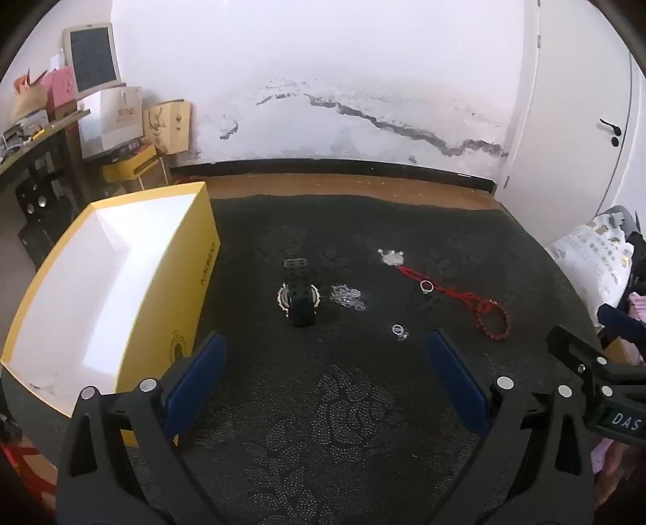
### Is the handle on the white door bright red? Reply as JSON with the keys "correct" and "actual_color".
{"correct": false, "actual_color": "black"}

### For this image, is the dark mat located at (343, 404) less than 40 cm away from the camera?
yes

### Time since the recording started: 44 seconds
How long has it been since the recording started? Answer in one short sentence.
It has been 44 seconds since the recording started.

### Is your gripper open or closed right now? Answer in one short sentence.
Your gripper is open.

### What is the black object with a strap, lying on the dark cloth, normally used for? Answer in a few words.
Telling the time

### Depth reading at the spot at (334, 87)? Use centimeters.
approx. 119.6 cm

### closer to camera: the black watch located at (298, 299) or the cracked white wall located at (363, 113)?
the black watch

